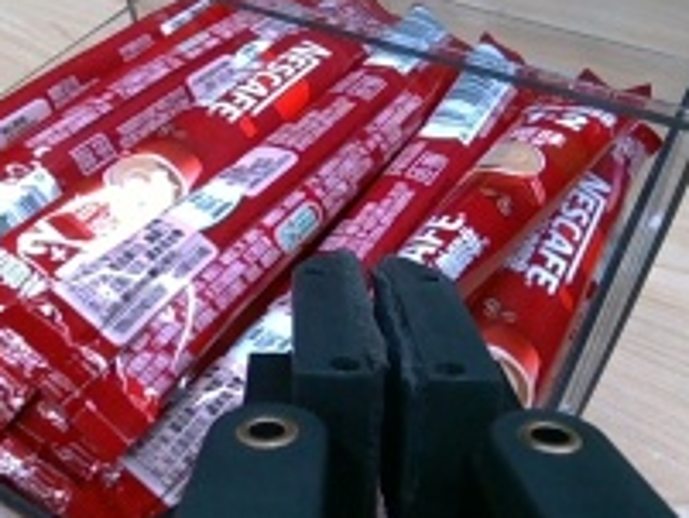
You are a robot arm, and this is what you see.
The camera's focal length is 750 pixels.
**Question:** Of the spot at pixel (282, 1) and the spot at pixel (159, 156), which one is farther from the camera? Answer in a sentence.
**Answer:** The spot at pixel (282, 1) is the more distant one.

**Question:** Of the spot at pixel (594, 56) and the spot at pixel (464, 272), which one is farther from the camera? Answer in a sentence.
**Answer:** The spot at pixel (594, 56) is the more distant one.

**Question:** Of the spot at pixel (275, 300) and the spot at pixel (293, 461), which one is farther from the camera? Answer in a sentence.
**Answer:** The spot at pixel (275, 300) is the more distant one.

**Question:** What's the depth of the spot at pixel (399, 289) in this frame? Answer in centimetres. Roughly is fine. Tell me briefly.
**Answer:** 10 cm or so.

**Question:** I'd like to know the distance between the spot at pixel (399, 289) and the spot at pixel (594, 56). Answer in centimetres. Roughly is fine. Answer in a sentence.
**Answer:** It comes to 12 cm.

